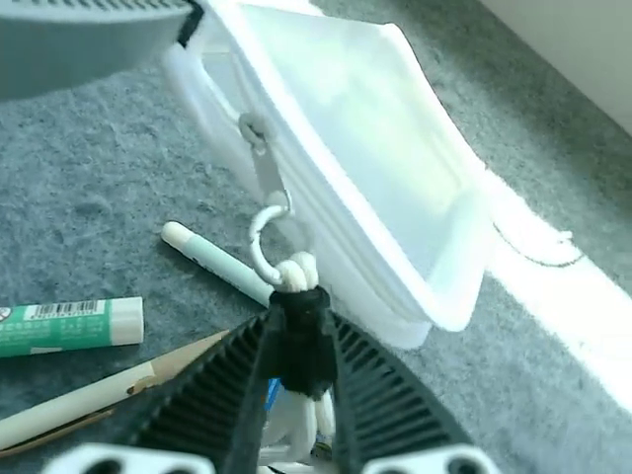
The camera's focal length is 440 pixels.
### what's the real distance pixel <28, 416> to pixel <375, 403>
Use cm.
about 14.9 centimetres

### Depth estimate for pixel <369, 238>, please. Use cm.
about 13.7 centimetres

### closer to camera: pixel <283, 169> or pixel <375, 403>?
pixel <375, 403>

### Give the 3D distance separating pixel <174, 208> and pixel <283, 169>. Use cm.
about 10.9 centimetres

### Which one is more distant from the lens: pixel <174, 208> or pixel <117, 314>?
pixel <174, 208>

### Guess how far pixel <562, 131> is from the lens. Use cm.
about 37.8 centimetres

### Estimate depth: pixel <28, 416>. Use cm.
about 16.6 centimetres

